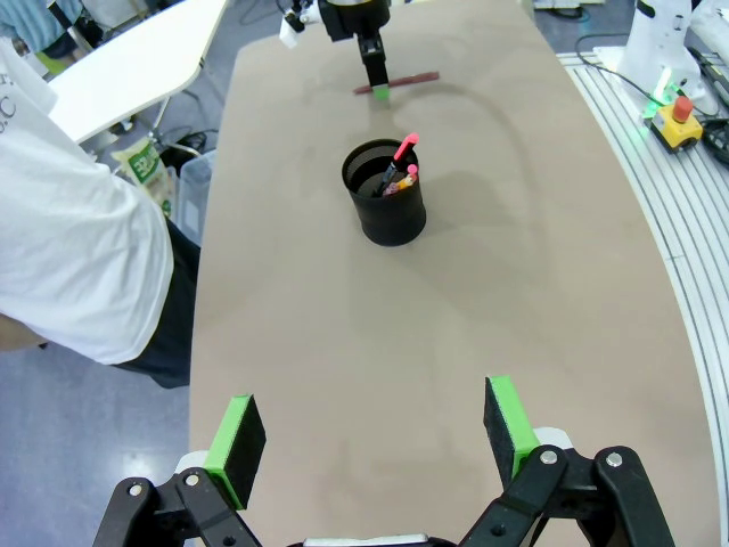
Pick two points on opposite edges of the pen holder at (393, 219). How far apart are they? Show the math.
Actual size ≈ 12.7 cm
Edges: (366, 143), (406, 243)
Size in the image = √((406 − 366)² + (243 − 143)²) = 108 px
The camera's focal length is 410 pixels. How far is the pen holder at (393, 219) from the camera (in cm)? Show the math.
Depth = focal length × actual size / size in the image = 410 × 12.7 / 108 = 48.2 cm
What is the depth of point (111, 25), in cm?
322.5
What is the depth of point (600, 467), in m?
0.084
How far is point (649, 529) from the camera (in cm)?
6.2
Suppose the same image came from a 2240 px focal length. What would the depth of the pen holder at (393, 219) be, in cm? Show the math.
Depth = focal length × actual size / size in the image = 2240 × 12.7 / 108 = 263.4 cm
